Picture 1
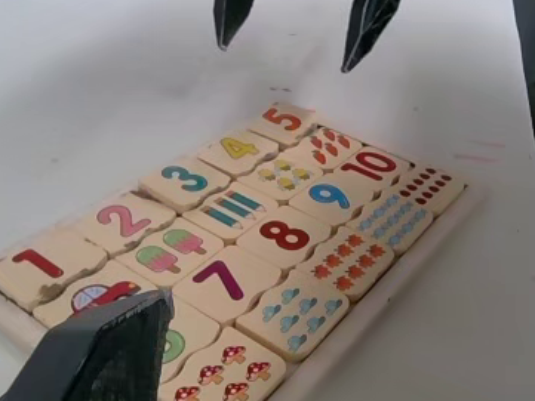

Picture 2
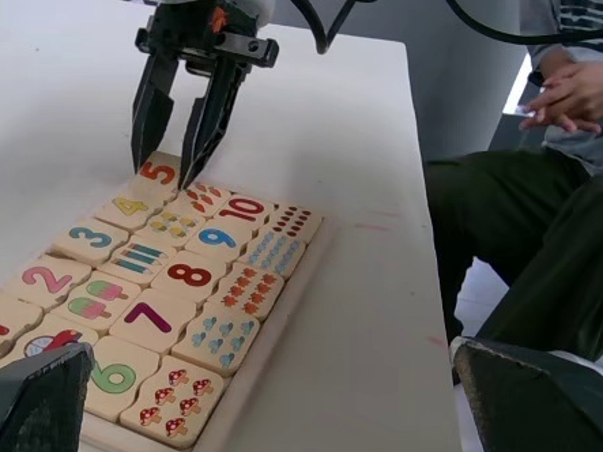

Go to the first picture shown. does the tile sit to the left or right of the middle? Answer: left
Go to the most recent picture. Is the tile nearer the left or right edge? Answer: left
